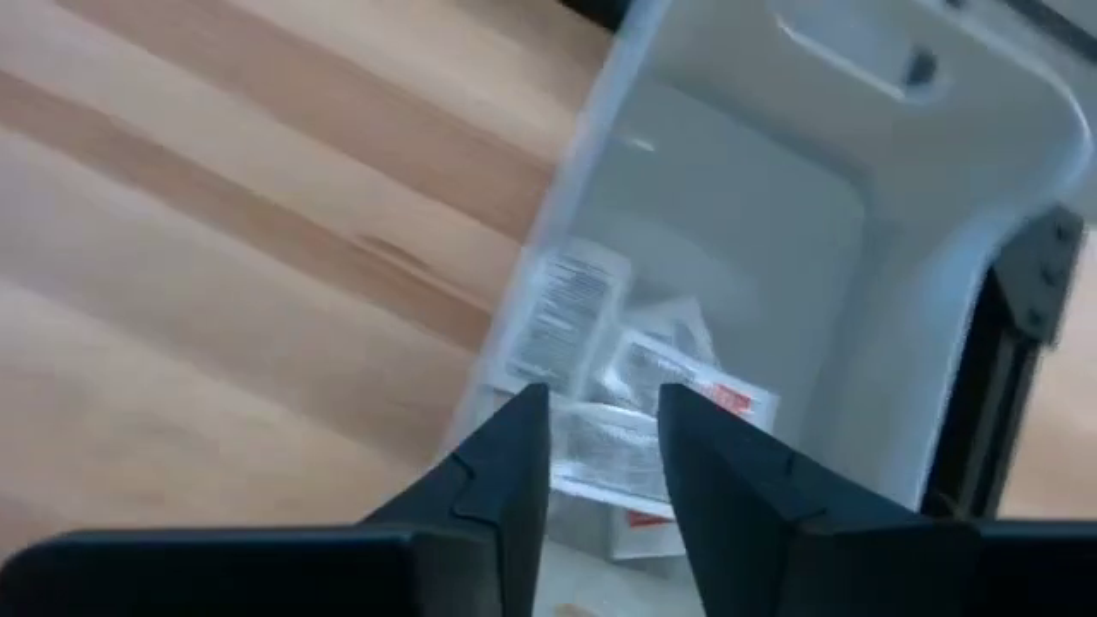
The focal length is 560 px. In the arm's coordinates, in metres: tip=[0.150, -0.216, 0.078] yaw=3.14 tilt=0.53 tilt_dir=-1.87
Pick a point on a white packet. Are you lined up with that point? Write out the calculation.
White packet: at (585, 275)
Going straight down, the gripper lands at: (546, 396)
Error right in the image: about 0.013 m
Error up in the image: about 0.043 m
Image right, in the arm's axes = (cos(yaw), sin(yaw)) = (cos(3.14), sin(3.14)) = (-1.000, 0.002)
Image up, in the arm's axes = (-sin(yaw), cos(yaw)) = (-0.002, -1.000)
Move = error right * image right + error up * image up = 0.013 * (-1.000, 0.002) + 0.043 * (-0.002, -1.000) = (-0.013, -0.043) m
Target = tip + move = (0.150, -0.216) + (-0.013, -0.043) = (0.137, -0.259) m
Length of the move = sqrt((-0.013)^2 + (-0.043)^2) = 0.045 m
Lined up (within 0.02 m)? 0.045 >= 0.02, so no
